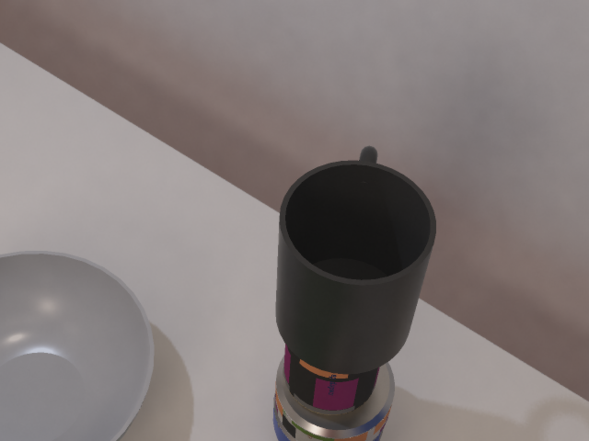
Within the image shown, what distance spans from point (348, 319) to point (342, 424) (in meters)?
0.18

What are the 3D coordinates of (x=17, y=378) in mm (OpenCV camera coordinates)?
(-216, 123, 693)

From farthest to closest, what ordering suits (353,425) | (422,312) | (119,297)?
(422,312)
(119,297)
(353,425)

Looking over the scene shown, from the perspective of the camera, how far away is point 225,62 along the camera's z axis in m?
0.89

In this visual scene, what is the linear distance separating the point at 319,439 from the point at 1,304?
0.919ft

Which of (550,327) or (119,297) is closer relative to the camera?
(119,297)

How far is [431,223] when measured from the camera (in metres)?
0.45

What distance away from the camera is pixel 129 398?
662 mm

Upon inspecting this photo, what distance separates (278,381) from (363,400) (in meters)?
0.06

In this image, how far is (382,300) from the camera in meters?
0.44

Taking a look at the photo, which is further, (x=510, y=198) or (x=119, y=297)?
(x=510, y=198)

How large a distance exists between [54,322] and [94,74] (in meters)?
0.44

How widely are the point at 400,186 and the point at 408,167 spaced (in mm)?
354

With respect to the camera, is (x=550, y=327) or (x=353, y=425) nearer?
(x=353, y=425)

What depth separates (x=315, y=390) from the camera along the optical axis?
58.8 centimetres

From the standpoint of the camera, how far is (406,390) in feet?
2.32

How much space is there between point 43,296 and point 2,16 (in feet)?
1.78

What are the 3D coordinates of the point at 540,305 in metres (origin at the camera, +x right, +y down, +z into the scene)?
(0.230, 0.080, 0.834)

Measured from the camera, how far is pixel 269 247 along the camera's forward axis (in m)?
0.79

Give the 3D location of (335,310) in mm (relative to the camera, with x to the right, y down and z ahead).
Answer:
(21, 45, 448)

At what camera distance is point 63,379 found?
694mm

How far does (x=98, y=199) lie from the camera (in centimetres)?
81.3

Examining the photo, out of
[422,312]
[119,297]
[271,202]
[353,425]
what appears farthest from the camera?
[271,202]
